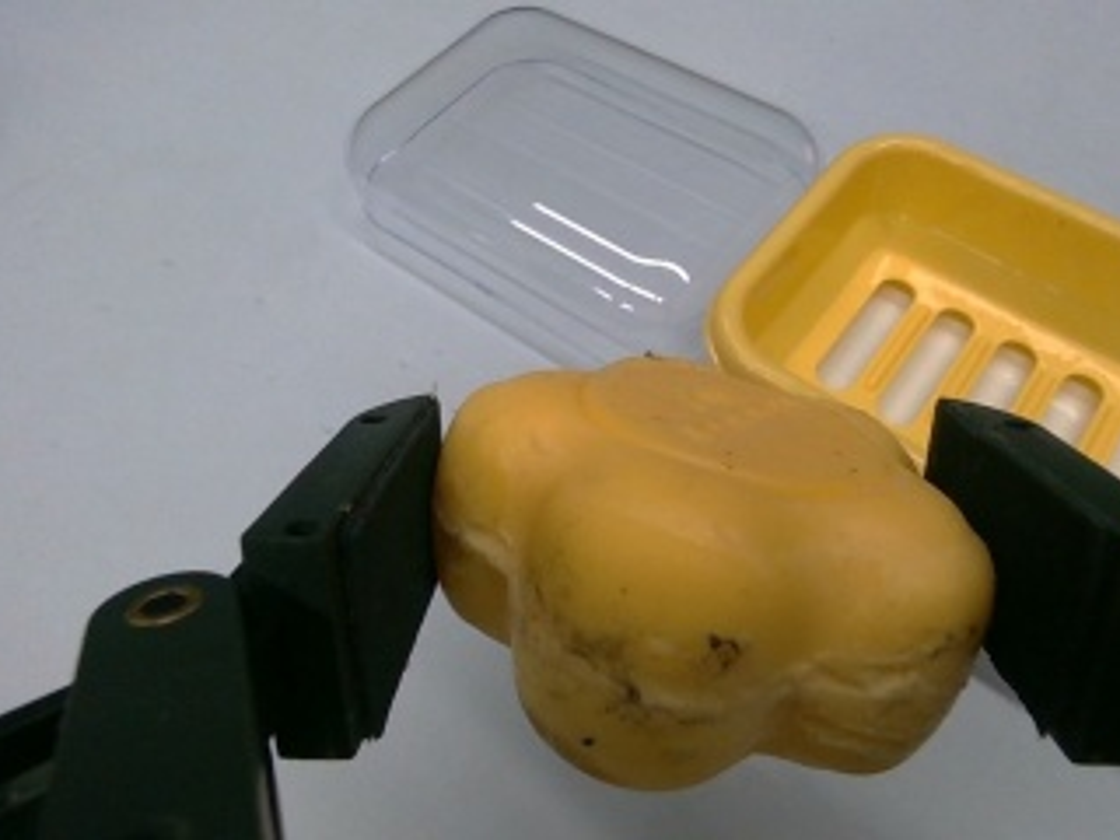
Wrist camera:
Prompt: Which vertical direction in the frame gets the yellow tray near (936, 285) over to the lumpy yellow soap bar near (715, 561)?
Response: down

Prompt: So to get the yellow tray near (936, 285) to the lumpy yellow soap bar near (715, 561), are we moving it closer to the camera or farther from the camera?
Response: closer

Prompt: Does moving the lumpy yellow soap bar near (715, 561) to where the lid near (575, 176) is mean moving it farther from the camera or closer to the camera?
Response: farther

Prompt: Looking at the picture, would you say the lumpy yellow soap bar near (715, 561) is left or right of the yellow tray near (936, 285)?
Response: left

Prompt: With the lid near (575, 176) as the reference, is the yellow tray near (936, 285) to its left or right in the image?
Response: right

